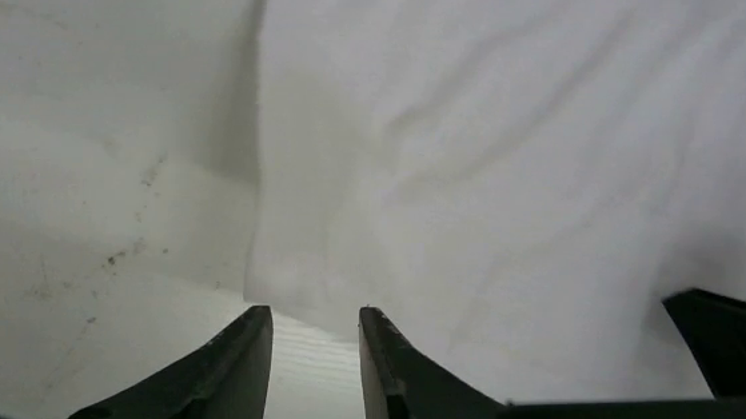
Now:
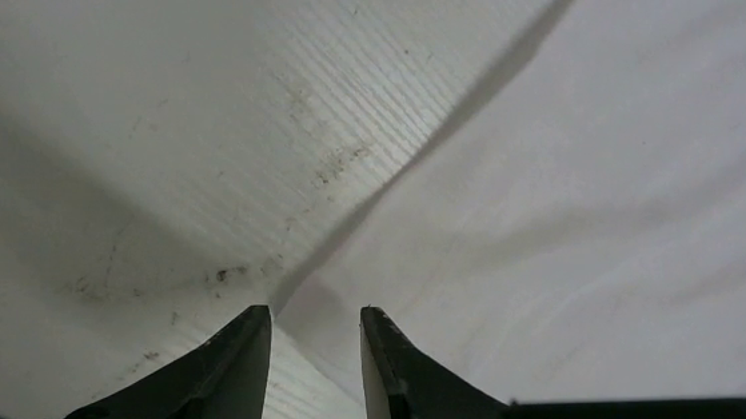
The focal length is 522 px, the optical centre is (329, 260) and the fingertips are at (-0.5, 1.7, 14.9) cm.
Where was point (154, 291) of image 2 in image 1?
[76, 282]
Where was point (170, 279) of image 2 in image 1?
[82, 271]
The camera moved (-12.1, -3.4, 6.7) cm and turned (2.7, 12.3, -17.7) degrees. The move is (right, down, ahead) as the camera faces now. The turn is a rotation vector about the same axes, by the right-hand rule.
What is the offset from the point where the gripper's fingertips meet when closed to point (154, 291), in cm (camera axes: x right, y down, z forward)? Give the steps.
Same point in image 1: (76, 282)
Lens distortion: small
With the camera's turn undone = (76, 282) rotated by (-2.7, -12.3, 17.7) degrees = (-77, 203)
Shift in x = -77 - 154 = -231 px
Pixels from centre = -77 - 329 = -406 px
Depth = (focal length · move right - pixels from centre · move ahead) / shift = (522 · (-12.1) - (-406) · 6.7) / (-231) = (-6316.2 - (-2720.2)) / (-231) = -3596 / (-231) = 15.6 cm
Right of the camera = (x - centre x) · depth / focal length = (154 - 329) · 15.6 / 522 = -5.2 cm
Down from the camera = (y - centre y) · depth / focal length = (291 - 260) · 15.6 / 522 = 0.9 cm
From the fingertips = (right, down, depth) - fingertips = (-5.2, 0.9, 15.6) - (-0.5, 1.7, 14.9) = (-4.7, -0.8, 0.7) cm
If I closed now, would that point be between the fingertips? maybe
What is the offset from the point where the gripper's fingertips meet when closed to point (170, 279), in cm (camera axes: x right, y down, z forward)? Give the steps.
Same point in image 1: (82, 271)
Lens distortion: small
With the camera's turn undone = (82, 271) rotated by (-2.7, -12.3, 17.7) degrees = (-65, 194)
Shift in x = -65 - 170 = -235 px
Pixels from centre = -65 - 329 = -394 px
Depth = (focal length · move right - pixels from centre · move ahead) / shift = (522 · (-12.1) - (-394) · 6.7) / (-235) = (-6316.2 - (-2639.8)) / (-235) = -3676.4 / (-235) = 15.6 cm
Right of the camera = (x - centre x) · depth / focal length = (170 - 329) · 15.6 / 522 = -4.8 cm
Down from the camera = (y - centre y) · depth / focal length = (279 - 260) · 15.6 / 522 = 0.6 cm
From the fingertips = (right, down, depth) - fingertips = (-4.8, 0.6, 15.6) - (-0.5, 1.7, 14.9) = (-4.3, -1.1, 0.7) cm
If I closed now, would that point be between the fingertips? maybe
